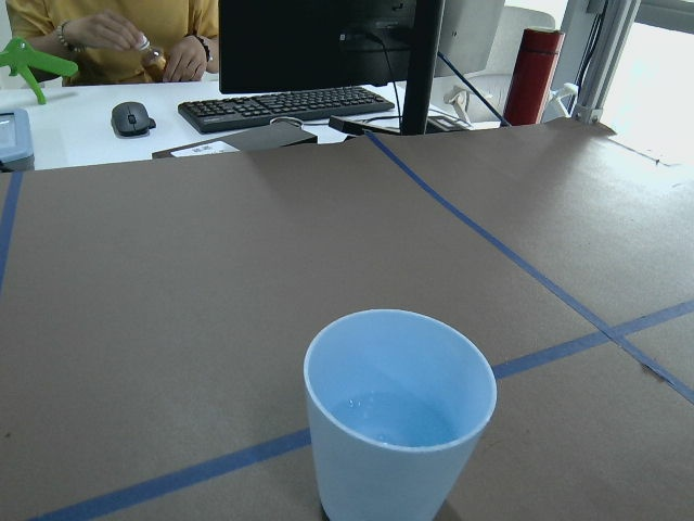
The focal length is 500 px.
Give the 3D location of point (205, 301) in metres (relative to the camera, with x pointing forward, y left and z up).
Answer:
(0.363, 0.103, -0.031)

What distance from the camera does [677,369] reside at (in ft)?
1.12

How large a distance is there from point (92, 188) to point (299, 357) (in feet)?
1.02

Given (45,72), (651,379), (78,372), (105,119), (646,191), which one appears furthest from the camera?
(45,72)

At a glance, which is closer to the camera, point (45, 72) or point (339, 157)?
point (339, 157)

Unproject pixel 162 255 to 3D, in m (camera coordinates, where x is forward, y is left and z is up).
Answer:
(0.408, 0.151, 0.003)

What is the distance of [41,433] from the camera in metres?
0.26

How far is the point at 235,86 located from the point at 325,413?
1.900 feet

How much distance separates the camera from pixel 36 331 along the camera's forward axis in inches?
12.73

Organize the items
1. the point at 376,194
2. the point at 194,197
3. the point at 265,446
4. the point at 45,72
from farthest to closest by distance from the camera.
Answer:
the point at 45,72 > the point at 376,194 > the point at 194,197 > the point at 265,446

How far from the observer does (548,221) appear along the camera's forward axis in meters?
0.51

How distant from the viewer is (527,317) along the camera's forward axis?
0.38m

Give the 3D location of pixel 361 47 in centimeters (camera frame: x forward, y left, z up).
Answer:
(72.9, -2.1, 30.8)

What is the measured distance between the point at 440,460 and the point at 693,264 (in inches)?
16.18

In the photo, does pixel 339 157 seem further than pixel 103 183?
Yes

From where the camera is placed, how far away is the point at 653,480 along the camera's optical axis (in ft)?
0.87

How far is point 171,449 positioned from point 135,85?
3.463 feet

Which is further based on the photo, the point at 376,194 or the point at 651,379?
the point at 376,194

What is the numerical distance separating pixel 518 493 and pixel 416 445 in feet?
0.19

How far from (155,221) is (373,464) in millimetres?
343

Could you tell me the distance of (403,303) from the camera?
380mm

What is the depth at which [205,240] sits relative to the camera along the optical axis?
17.01 inches

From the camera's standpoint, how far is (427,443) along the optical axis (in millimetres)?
247
